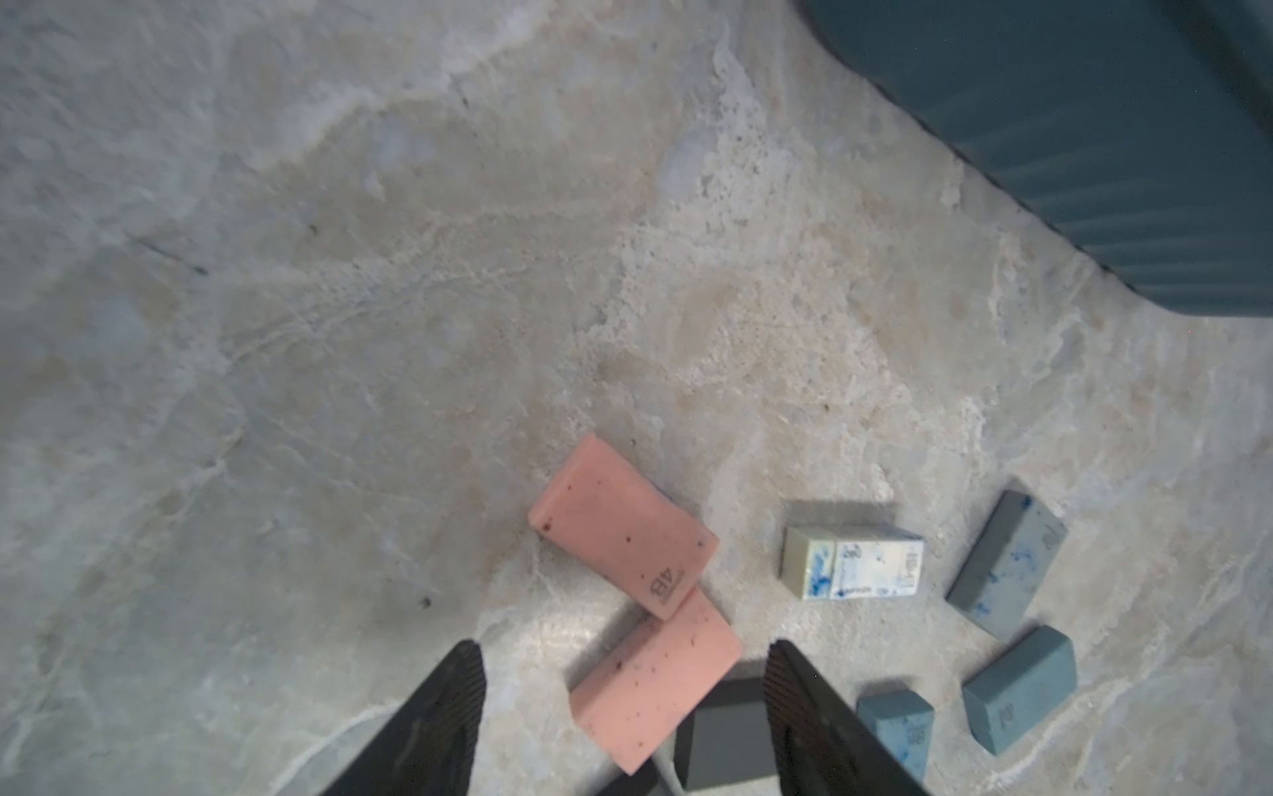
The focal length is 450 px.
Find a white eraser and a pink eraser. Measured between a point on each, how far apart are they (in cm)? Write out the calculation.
White eraser: pixel (854, 561), depth ≈ 12.8 cm
Pink eraser: pixel (654, 689), depth ≈ 11.7 cm
Offset across the image ≈ 6.4 cm
Depth offset = 12.8 − 11.7 = 1.1 cm
Total distance = √(offset across the image² + depth offset²) = √(6.4² + 1.1²) = 6.5 cm
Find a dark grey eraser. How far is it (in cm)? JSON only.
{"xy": [726, 741], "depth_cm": 12.6}
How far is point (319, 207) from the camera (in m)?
0.090
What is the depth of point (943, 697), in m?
0.164
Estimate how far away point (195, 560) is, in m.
0.092
